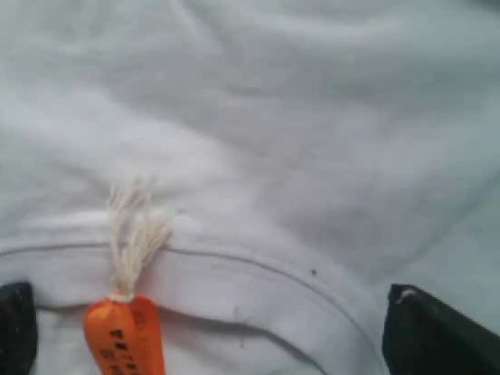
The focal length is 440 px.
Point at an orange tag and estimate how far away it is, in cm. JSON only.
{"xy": [123, 331], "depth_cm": 10.8}
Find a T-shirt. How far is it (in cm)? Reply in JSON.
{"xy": [314, 138], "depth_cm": 11.9}
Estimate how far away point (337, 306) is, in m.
0.14
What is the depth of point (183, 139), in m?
0.11
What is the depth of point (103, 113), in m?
0.11
